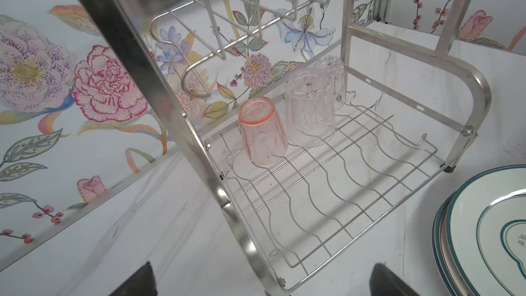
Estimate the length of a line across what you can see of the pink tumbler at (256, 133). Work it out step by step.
Real size ≈ 6.2 cm
Edge pixels: (242, 139), (282, 124)
Size in the image = √((282 − 242)² + (139 − 124)²) = 43 px
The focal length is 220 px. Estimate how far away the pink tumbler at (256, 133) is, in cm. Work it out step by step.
Depth = focal length × real size ÷ size in the image = 220 × 6.2 ÷ 43 = 31.7 cm
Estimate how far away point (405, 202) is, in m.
0.327
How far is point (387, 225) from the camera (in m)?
0.313
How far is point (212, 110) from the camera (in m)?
0.551
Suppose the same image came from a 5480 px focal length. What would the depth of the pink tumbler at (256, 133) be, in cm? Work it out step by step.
Depth = focal length × real size ÷ size in the image = 5480 × 6.2 ÷ 43 = 790.1 cm
